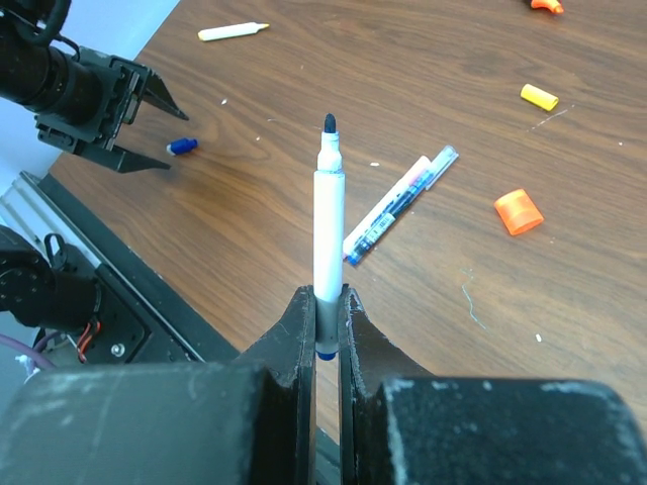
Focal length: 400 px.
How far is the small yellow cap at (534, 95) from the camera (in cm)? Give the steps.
True size ≈ 3.4 cm
Edges: (521, 89), (557, 106)
Apparent size = √((557 − 521)² + (106 − 89)²) = 40 px
Depth = focal length × true size / apparent size = 400 × 3.4 / 40 = 34.0 cm
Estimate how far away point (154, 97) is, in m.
0.41
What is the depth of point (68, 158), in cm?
58.4
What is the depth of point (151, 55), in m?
0.59
